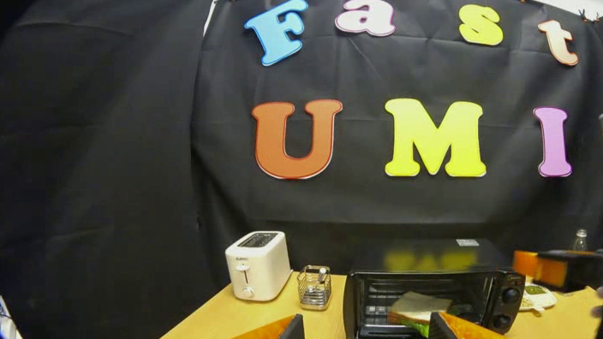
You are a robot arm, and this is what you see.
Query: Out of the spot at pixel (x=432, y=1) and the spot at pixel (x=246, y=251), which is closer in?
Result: The spot at pixel (x=246, y=251)
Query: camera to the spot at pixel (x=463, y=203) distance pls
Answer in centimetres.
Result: Approximately 70.1 centimeters
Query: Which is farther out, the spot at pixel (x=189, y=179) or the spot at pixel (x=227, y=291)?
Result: The spot at pixel (x=189, y=179)
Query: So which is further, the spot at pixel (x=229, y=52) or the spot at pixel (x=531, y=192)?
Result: The spot at pixel (x=229, y=52)
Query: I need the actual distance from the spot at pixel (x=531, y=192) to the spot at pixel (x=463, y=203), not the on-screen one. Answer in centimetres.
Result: Approximately 24.4 centimeters
